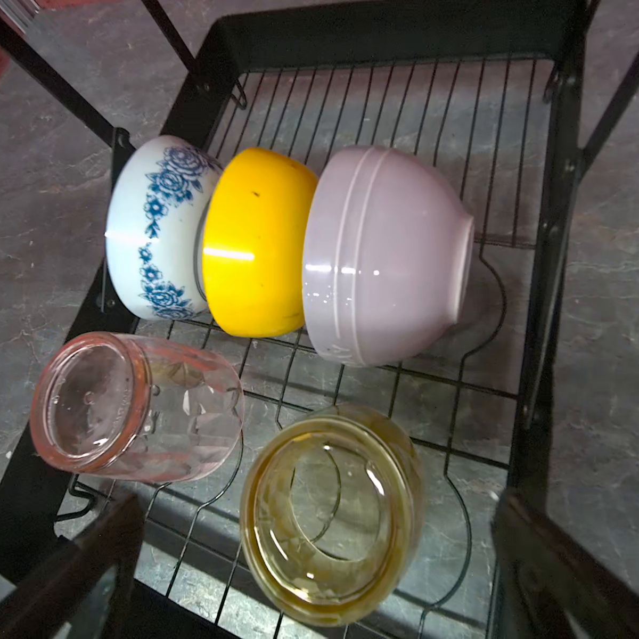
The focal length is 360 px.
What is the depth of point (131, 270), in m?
0.203
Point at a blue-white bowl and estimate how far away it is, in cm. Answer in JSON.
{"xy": [169, 176], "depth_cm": 20.1}
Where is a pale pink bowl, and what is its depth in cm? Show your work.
Position in the image: (389, 229)
Edges: (304, 248), (468, 269)
Apparent size = √((468 - 304)² + (269 - 248)²) = 165 px
Actual size ≈ 7.4 cm
Depth = focal length · actual size / apparent size = 360 · 7.4 / 165 = 16.1 cm
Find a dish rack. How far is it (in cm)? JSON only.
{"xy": [453, 81], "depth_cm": 30.4}
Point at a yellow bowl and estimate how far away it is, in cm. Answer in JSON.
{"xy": [254, 234], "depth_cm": 17.9}
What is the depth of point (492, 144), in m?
0.280
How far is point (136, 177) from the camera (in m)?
0.197
